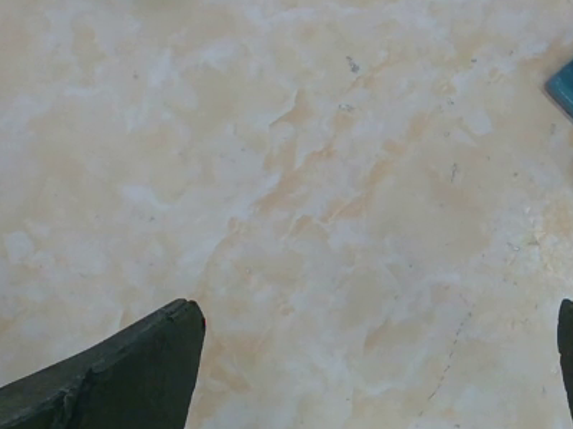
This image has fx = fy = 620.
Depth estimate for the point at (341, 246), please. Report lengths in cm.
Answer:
32.6cm
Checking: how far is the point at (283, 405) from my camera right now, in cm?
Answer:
31.2cm
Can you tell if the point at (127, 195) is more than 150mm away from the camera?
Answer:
yes
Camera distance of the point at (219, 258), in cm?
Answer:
33.1cm
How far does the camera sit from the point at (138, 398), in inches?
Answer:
4.5in
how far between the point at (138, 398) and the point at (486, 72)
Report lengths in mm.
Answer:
286mm
